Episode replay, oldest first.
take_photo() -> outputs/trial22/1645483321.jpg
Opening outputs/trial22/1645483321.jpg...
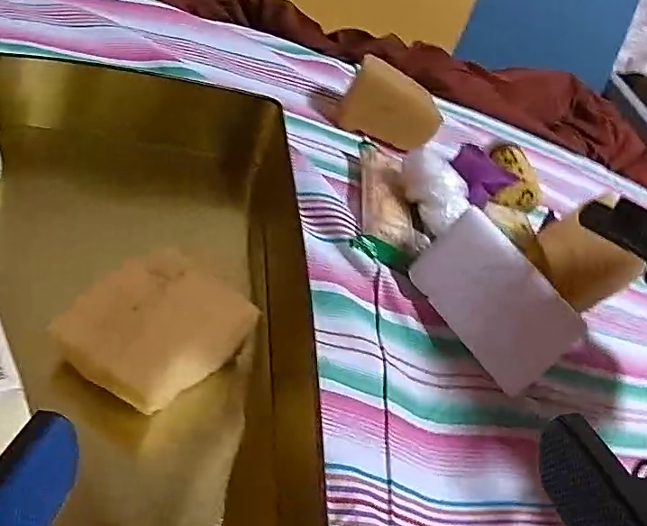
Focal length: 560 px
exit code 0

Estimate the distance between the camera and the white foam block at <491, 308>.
0.294m

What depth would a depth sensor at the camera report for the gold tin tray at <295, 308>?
0.233m

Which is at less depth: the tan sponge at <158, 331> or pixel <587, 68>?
The tan sponge at <158, 331>

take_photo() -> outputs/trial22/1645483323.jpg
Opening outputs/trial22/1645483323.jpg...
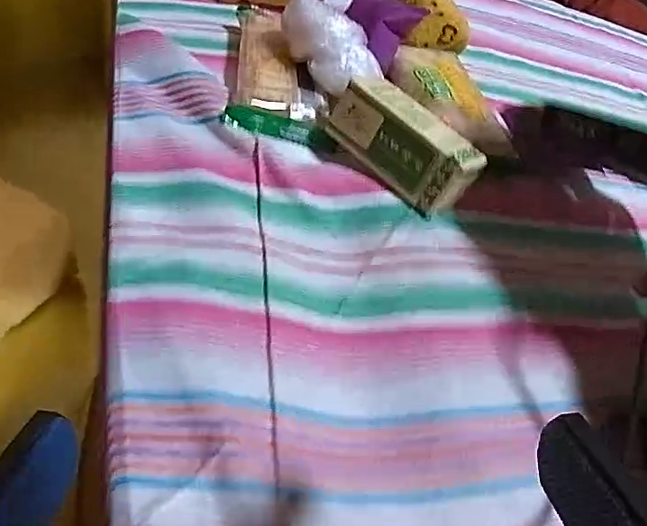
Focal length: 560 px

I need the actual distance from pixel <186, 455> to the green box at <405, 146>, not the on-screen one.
0.161m

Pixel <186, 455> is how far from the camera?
0.170m

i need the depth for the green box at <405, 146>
0.247m

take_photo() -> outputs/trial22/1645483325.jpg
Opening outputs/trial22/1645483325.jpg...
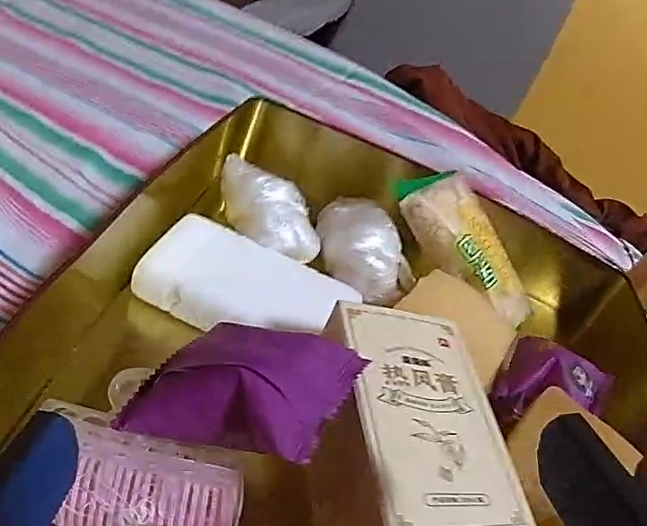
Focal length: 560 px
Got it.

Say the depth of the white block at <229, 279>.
0.240m

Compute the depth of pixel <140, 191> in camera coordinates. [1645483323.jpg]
0.236m

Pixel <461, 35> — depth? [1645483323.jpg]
0.335m

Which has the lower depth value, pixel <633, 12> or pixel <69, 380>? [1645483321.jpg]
Pixel <69, 380>

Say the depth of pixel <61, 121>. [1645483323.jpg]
0.257m

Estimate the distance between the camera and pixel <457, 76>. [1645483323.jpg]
0.310m

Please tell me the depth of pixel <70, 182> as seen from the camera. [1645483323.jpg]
0.234m

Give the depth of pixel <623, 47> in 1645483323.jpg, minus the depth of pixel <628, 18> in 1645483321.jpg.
-0.514m

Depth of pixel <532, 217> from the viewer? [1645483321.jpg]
0.456m

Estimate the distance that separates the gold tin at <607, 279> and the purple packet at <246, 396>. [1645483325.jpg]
0.290m

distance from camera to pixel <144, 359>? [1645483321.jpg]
0.204m

